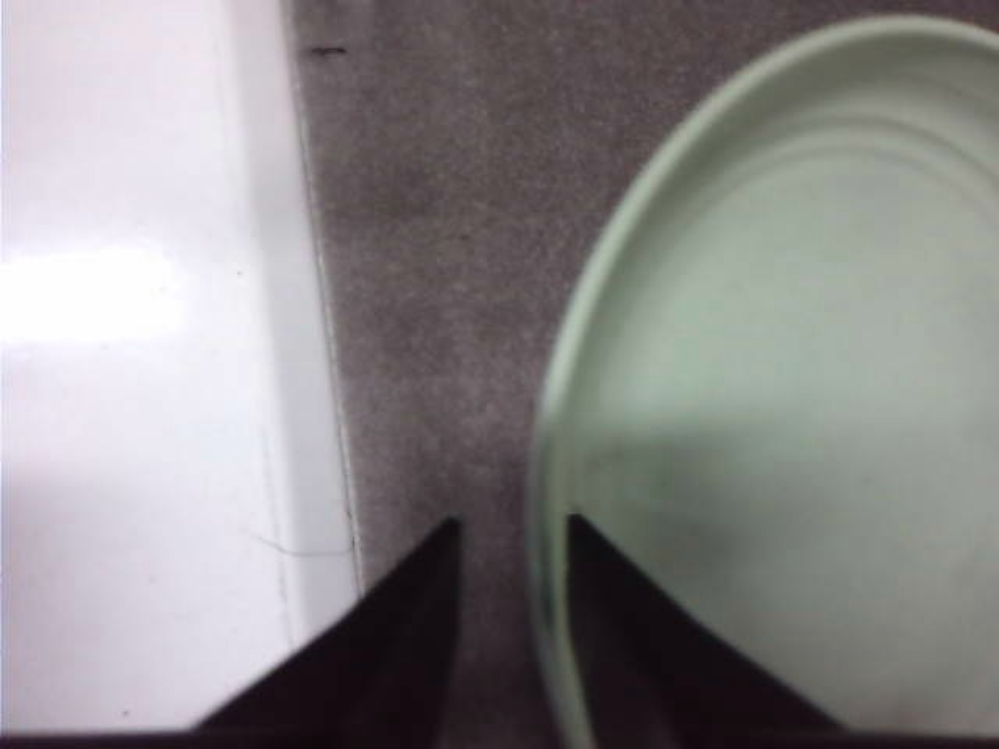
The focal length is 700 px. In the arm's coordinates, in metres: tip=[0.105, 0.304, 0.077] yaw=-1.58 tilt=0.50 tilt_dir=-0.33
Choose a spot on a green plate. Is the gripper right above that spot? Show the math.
Green plate: at (781, 312)
Going straight down, the gripper lands at: (475, 510)
Offset right in the image ≈ 0.082 m
Offset up in the image ≈ 0.053 m
Image right, in the arm's axes = (cos(yaw), sin(yaw)) = (cos(-1.58), sin(-1.58)) = (-0.009, -1.000)
Image up, in the arm's axes = (-sin(yaw), cos(yaw)) = (1.000, -0.009)
Move = offset right × image right + offset up × image up = 0.082 × (-0.009, -1.000) + 0.053 × (1.000, -0.009) = (0.052, -0.082) m
Target = tip + move = (0.105, 0.304) + (0.052, -0.082) = (0.157, 0.222) m
Length of the move = √(0.052² + (-0.082)²) = 0.097 m
Lined up (within 0.02 m)? 0.097 ≥ 0.02, so no
